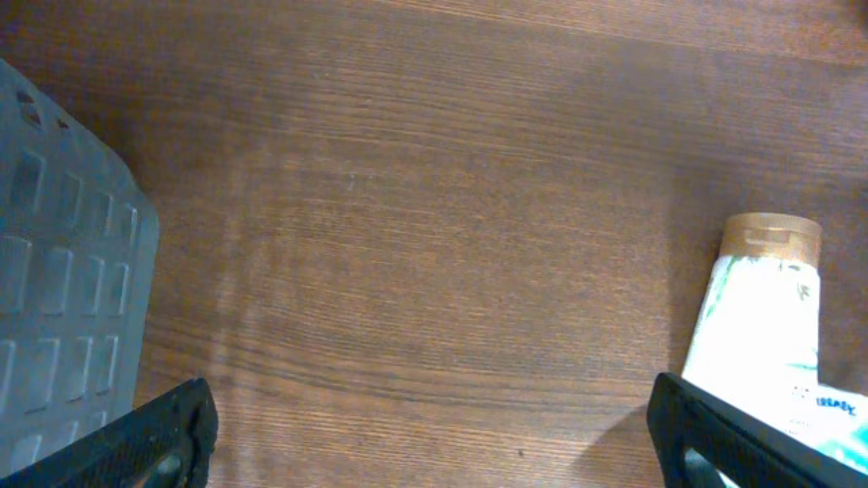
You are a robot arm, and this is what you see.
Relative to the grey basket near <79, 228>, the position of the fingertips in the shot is lower.
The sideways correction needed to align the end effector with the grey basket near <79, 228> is 16.3cm to the left.
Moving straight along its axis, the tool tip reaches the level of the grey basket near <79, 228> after 11.2cm.
